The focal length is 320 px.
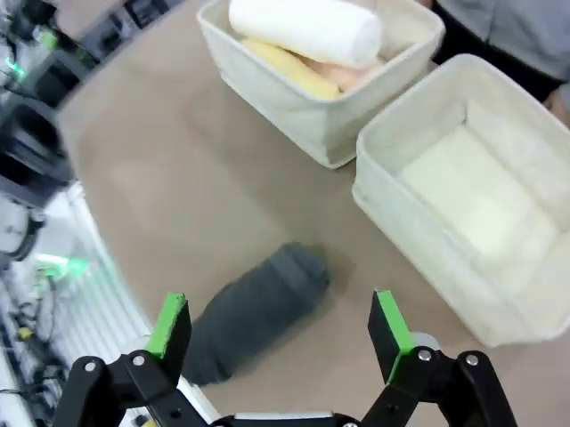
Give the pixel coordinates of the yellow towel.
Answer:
[272,60]

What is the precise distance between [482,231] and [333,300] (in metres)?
0.21

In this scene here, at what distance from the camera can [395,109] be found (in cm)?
31.1

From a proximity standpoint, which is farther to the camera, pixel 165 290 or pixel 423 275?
pixel 165 290

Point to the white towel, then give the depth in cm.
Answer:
[308,26], 35.0 cm

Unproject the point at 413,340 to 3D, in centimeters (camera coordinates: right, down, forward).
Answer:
(4.5, 4.2, 10.1)

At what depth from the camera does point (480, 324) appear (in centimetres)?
30.4

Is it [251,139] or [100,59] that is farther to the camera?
[100,59]

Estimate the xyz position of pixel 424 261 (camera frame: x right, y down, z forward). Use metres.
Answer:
(0.157, 0.048, 0.342)

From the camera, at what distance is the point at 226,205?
442 mm

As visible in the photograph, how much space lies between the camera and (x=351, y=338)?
35.8 centimetres

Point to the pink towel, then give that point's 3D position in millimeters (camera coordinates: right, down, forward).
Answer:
[352,75], at (87, -189, 387)

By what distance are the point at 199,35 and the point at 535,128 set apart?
620mm

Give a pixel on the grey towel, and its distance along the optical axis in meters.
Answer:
(259,311), 0.314 meters

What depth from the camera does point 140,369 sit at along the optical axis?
86 millimetres

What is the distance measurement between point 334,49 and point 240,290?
29.4cm

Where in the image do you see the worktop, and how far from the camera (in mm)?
[170, 169], 479 mm

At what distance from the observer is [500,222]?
0.36 meters

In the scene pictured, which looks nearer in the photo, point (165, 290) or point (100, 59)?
point (165, 290)

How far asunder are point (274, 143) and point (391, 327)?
38.3 centimetres

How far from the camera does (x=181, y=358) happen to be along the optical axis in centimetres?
11.4

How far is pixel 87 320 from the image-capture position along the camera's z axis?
58.8cm
